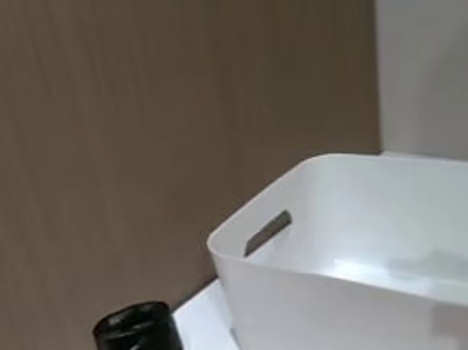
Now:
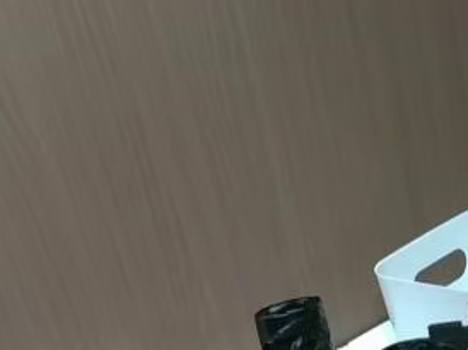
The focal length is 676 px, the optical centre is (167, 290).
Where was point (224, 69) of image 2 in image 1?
[24, 8]
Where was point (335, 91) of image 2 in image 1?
[151, 36]
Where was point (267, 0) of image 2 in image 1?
out of view
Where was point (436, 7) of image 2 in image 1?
out of view
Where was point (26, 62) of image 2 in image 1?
out of view
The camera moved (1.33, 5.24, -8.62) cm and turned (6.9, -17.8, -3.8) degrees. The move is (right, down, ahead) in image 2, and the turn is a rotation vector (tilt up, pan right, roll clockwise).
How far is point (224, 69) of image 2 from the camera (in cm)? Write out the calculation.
Match in image 1: (24, 8)
Lens distortion: small
Corrected for the turn = (24, 8) rotated by (-6.9, 17.8, 3.8) degrees = (253, 101)
Disparity in y = 101 - 69 = 32 px
Pixels from centre = 101 - 290 = -189 px
Depth = (focal length * move down - pixels from centre * move ahead) / disparity = (676 * 5.24 - (-189) * (-8.62)) / 32 = (3542.24 - 1629.18) / 32 = 1913.06 / 32 = 59.8 cm
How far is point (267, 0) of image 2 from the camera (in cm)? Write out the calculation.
Match in image 1: out of view, so can't triangulate
Depth ~ 60.3 cm
